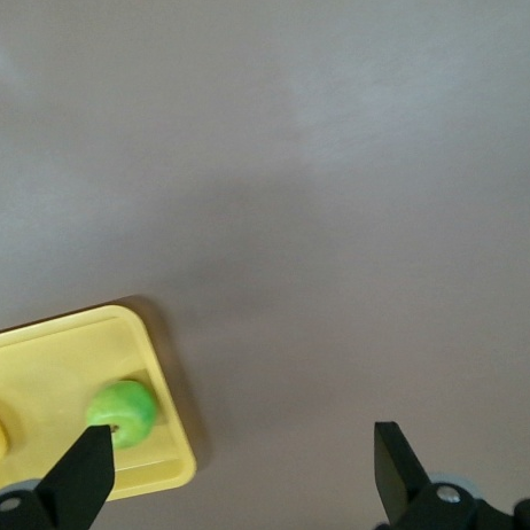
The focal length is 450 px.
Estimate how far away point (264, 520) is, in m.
0.641
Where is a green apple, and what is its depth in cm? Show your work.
Location: (124, 406)
Endpoints: (100, 391), (148, 434)
Size in pixels = sqrt((148 - 100)^2 + (434 - 391)^2) = 64 px
Real size: about 7.9 cm
Depth = focal length * real size / size in pixels = 450 * 7.9 / 64 = 55.5 cm
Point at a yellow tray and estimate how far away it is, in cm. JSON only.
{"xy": [37, 374], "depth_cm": 59.0}
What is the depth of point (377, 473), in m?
0.142
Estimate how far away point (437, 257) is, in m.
0.520
